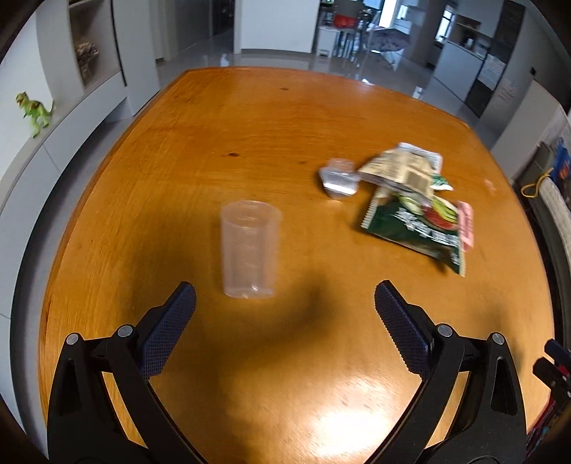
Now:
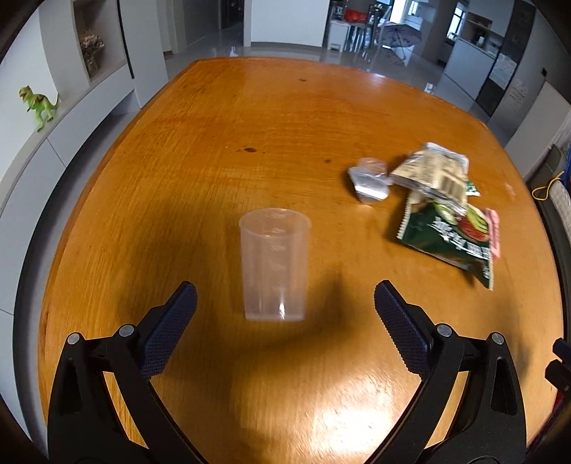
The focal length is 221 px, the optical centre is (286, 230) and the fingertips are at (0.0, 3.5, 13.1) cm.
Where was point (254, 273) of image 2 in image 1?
[231, 261]
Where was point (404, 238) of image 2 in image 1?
[370, 228]
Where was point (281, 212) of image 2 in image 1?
[255, 204]
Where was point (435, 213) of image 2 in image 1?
[399, 204]
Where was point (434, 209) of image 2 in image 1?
[398, 201]
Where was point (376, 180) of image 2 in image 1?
[344, 177]
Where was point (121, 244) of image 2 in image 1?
[120, 239]
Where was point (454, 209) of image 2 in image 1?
[419, 201]
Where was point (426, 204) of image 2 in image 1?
[392, 198]
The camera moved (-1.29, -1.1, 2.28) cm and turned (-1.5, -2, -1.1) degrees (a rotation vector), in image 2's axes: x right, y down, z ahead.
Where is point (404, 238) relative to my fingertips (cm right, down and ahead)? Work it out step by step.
Same point in image 1: (370, 228)
Lens distortion: too large to triangulate
Depth ≈ 14.9 cm
Right of the camera ≈ 8.8 cm
Down from the camera ≈ 0.7 cm
From the fingertips = (right, down, depth) − fingertips = (8.8, 0.7, 14.9) − (0.0, 3.5, 13.1) = (8.8, -2.8, 1.8) cm
Between the fingers? no
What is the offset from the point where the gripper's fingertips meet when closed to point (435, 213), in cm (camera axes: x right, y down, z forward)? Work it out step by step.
Same point in image 1: (399, 204)
Lens distortion: too large to triangulate
Depth ≈ 14.5 cm
Right of the camera ≈ 11.7 cm
Down from the camera ≈ -1.3 cm
From the fingertips = (right, down, depth) − fingertips = (11.7, -1.3, 14.5) − (0.0, 3.5, 13.1) = (11.7, -4.8, 1.4) cm
Between the fingers? no
